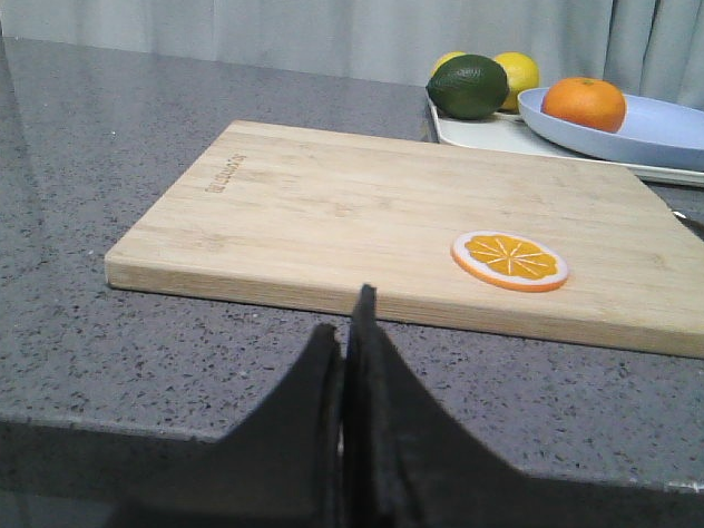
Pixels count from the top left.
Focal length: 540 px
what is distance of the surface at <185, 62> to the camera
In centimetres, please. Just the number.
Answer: 72.6
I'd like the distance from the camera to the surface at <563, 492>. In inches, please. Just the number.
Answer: 7.6
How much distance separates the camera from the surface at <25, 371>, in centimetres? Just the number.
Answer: 20.8
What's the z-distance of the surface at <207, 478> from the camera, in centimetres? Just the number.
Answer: 6.3
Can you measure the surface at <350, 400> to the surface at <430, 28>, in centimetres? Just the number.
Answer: 70.2
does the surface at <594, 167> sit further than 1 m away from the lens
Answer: No.
